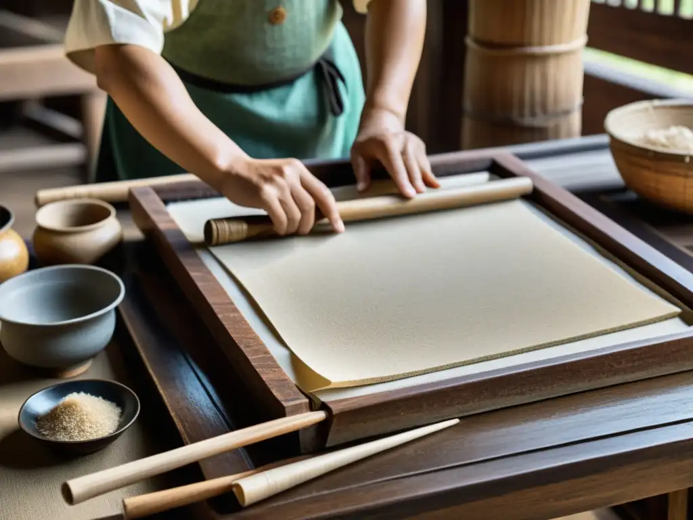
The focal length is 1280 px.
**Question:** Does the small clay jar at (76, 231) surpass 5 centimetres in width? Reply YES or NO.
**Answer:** YES

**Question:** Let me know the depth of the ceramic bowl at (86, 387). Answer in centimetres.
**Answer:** The ceramic bowl at (86, 387) sits about 137.4 centimetres away.

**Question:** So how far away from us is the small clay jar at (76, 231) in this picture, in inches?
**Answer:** About 62.6 inches from the camera.

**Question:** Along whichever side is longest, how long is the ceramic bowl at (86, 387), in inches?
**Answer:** It comes to about 5.1 inches.

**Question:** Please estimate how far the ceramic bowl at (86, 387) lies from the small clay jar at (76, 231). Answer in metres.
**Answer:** Close to 0.282 metres.

